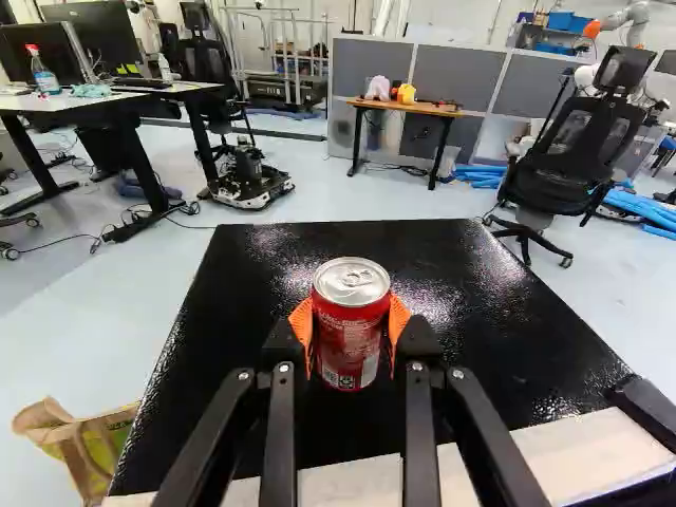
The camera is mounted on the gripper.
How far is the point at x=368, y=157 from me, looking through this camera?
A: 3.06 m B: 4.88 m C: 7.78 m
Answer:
A
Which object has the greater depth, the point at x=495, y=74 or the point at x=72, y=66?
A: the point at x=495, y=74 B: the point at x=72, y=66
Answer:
A
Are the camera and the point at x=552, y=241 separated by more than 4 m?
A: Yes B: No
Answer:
B
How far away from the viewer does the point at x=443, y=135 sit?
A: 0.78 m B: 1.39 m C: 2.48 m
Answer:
C
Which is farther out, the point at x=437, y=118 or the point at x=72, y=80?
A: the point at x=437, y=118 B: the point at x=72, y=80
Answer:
A
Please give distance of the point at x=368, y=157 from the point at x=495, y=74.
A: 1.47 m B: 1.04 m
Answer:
A
